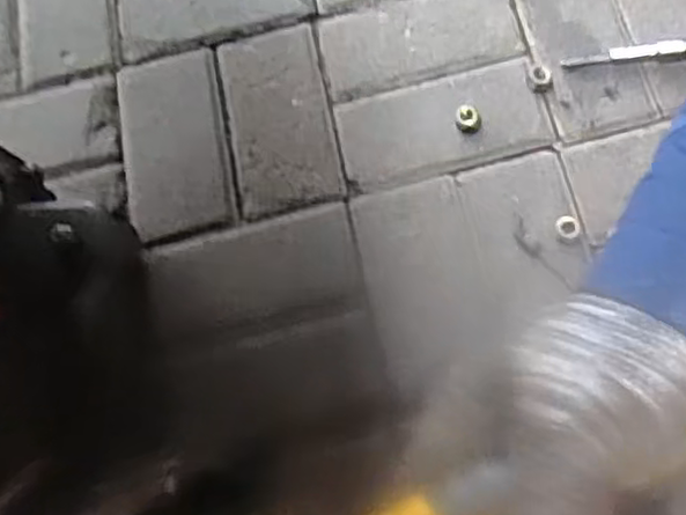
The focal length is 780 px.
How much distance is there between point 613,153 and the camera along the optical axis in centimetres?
68.1

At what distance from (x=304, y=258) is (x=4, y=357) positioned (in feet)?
0.76

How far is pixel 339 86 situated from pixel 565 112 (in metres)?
0.22

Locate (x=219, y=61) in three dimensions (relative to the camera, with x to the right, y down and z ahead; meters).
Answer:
(-0.120, -0.199, 0.802)

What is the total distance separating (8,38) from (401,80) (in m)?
0.42

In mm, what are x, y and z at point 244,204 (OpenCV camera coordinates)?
(-87, -52, 753)

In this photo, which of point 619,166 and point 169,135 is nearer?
point 619,166

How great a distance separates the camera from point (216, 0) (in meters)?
0.82

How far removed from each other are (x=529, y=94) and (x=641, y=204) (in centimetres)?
49.4

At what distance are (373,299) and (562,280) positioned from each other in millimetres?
163

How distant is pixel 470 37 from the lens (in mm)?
754

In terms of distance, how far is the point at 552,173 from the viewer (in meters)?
0.69

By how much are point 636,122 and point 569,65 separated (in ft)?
0.28

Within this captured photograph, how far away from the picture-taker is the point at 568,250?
0.66 m

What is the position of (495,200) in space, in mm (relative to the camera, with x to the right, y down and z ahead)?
(139, -52, 687)

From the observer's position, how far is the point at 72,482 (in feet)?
1.10

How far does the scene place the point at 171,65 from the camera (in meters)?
0.81

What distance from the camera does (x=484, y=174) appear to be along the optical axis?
701 millimetres

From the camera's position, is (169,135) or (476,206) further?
(169,135)

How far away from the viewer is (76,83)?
0.83 meters
